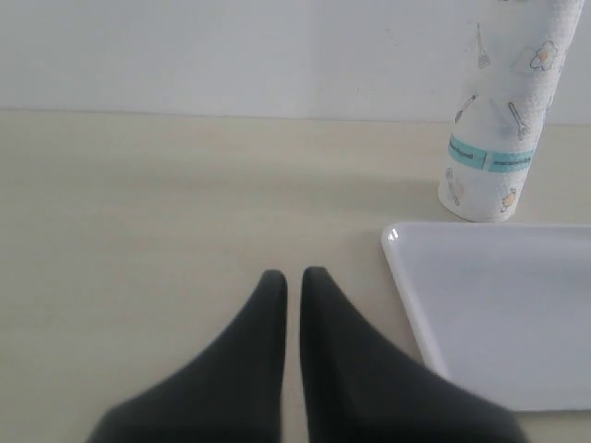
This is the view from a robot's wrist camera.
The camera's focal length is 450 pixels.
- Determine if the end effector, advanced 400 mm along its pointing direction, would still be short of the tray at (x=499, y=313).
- no
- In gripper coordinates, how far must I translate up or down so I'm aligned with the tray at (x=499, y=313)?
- 0.14 m down
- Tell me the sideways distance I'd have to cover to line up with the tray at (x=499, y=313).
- 0.16 m to the right
